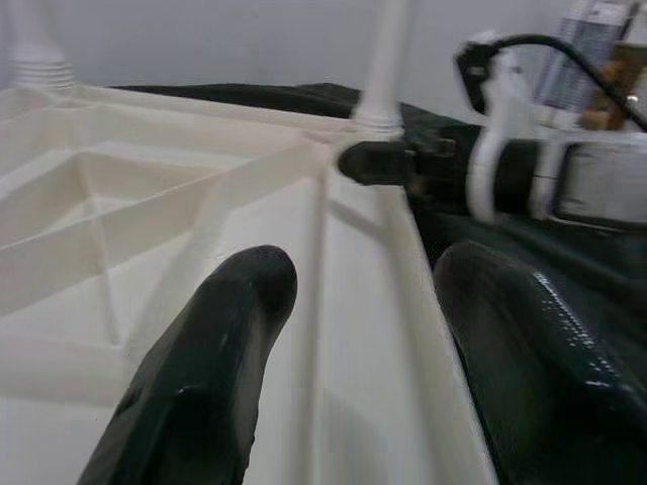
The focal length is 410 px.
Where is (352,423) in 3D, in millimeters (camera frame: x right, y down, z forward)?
(9, 66, 147)

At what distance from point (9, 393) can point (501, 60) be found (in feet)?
0.913

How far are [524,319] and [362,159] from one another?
211mm

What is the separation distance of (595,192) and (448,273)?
17.1 cm

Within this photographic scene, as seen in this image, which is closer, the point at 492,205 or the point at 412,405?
the point at 412,405

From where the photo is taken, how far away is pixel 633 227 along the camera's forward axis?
0.712 ft

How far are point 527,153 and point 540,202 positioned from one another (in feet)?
0.095

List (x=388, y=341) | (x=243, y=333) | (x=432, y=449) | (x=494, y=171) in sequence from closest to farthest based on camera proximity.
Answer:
(x=243, y=333), (x=432, y=449), (x=388, y=341), (x=494, y=171)

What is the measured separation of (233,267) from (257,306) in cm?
1.3

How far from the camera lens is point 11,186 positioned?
0.235 m

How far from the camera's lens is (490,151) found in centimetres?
23.5

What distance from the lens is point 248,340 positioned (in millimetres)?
66

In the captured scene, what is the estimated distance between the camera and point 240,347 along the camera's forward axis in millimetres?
63

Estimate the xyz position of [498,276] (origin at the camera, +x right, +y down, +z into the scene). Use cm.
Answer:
(3.2, 0.7, 7.7)

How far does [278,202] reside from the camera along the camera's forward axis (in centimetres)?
28.4

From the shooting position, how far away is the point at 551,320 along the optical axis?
0.064 m

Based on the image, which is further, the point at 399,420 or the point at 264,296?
the point at 399,420

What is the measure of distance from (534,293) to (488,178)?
0.599ft

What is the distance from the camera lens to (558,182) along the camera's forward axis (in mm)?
223

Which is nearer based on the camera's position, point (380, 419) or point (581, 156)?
point (380, 419)

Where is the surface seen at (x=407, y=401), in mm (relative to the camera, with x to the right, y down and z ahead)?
(31, 62, 158)

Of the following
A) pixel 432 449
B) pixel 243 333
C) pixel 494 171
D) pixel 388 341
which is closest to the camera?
pixel 243 333

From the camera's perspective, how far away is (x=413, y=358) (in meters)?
0.175
